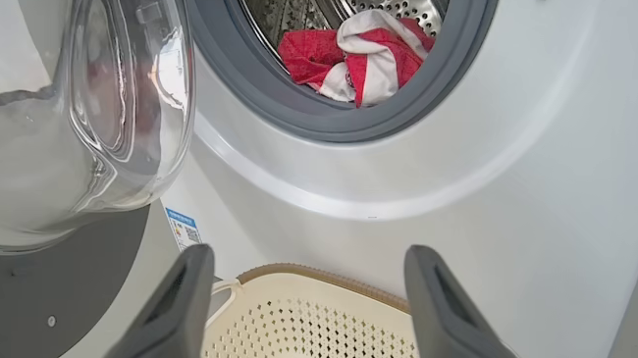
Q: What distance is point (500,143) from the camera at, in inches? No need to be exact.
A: Estimated at 15 in.
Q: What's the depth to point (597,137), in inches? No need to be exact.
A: 13 in.
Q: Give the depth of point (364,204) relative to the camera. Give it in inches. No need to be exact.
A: Looks like 20 in.
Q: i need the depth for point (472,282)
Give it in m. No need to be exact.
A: Estimated at 0.45 m.
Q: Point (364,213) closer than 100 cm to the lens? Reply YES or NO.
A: YES.
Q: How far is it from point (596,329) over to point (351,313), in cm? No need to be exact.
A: It comes to 25 cm.
